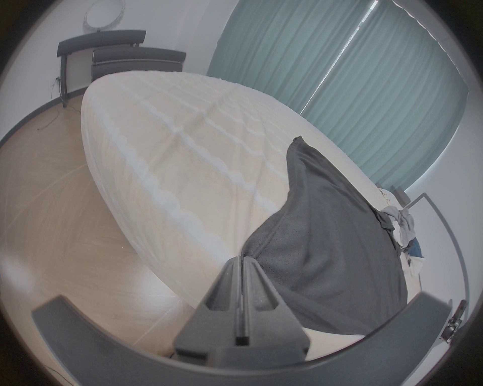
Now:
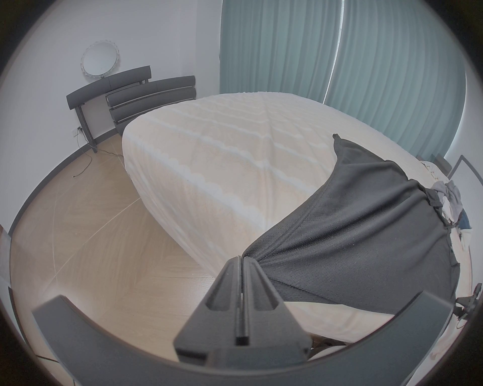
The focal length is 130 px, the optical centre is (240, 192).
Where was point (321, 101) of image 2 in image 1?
[297, 110]
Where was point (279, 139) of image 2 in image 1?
[215, 118]
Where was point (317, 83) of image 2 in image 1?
[300, 94]
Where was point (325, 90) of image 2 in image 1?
[306, 102]
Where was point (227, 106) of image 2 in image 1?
[190, 84]
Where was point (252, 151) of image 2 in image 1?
[178, 120]
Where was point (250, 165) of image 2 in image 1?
[165, 129]
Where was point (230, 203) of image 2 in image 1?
[126, 156]
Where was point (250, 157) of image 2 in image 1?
[171, 124]
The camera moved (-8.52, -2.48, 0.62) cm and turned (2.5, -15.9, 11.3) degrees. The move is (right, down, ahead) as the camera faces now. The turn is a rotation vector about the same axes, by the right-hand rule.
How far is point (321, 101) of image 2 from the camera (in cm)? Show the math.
Same point in image 1: (297, 110)
Lens distortion: too large to triangulate
Depth by eye ~ 117.2 cm
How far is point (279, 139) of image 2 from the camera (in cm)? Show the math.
Same point in image 1: (215, 118)
Lens distortion: too large to triangulate
Depth by eye ~ 23.9 cm
